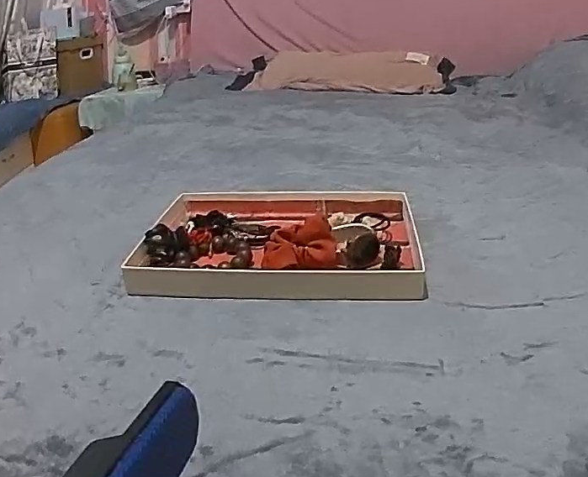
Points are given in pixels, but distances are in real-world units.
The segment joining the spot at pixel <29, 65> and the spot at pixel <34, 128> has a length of 0.29m.
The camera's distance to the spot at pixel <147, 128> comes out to 1.28m.
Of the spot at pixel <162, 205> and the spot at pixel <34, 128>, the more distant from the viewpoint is the spot at pixel <34, 128>.
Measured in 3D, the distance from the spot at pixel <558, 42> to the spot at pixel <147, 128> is 1.51m.
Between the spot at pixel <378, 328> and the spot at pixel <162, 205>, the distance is 0.46m.
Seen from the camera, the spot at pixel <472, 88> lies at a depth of 1.75m.
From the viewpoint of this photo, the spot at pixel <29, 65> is 2.01m away.
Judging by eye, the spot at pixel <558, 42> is 1.70m from the camera.
